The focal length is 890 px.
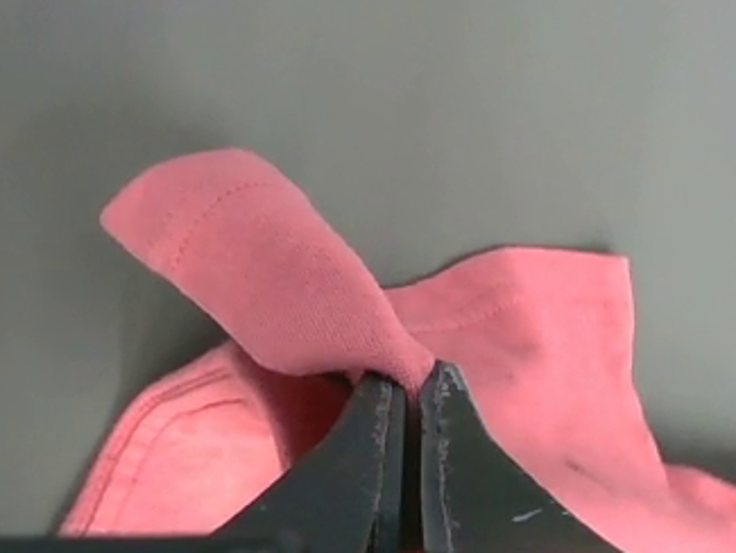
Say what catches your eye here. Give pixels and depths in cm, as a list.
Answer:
- pink cloth (544, 338): 25.2 cm

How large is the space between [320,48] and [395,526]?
161 millimetres

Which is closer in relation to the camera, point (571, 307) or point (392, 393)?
point (392, 393)

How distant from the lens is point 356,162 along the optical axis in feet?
0.76

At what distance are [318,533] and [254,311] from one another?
8.6 centimetres

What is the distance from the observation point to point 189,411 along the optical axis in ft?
0.70

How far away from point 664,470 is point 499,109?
13.0 cm

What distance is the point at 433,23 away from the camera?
0.770 feet

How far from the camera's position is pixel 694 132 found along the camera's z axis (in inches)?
10.88

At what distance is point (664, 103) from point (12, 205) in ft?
0.62

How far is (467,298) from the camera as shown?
0.24 metres

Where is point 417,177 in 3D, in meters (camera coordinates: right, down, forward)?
(0.014, -0.026, 0.238)

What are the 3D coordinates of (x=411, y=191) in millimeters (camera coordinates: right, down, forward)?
(12, -23, 238)

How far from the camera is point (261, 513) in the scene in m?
0.09

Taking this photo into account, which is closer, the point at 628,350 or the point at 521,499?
the point at 521,499

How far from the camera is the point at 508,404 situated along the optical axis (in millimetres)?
246

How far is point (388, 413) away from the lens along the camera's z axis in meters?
0.12

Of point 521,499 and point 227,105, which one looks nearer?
point 521,499
